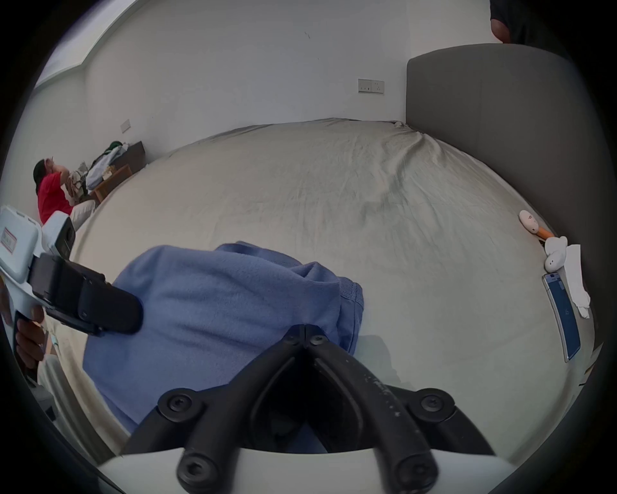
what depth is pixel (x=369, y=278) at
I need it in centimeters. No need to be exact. Roughly 16 centimeters from the viewpoint.
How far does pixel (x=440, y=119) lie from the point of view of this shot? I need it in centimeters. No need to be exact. It's 57 centimeters away.
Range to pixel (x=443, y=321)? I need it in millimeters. Looks like 121 millimeters.
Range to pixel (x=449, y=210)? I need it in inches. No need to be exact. 9 inches or so.
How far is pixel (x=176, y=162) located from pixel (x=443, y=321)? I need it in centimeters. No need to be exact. Straight line: 107 centimeters.
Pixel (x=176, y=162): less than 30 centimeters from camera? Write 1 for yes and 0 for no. 0
